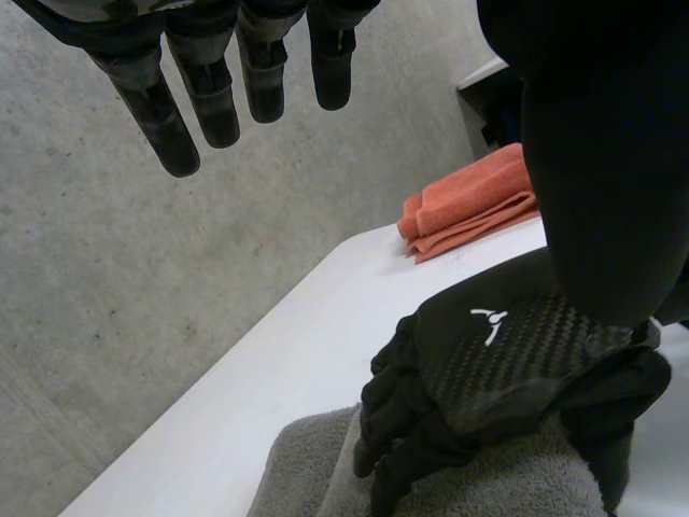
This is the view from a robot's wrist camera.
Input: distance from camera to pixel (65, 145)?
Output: 0.608 m from the camera.
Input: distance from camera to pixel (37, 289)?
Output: 0.554 m from the camera.
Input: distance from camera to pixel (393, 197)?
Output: 1.204 m from the camera.
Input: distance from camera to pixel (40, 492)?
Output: 0.520 m from the camera.
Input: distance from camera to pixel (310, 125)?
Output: 0.999 m from the camera.
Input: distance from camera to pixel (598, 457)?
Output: 0.182 m from the camera.
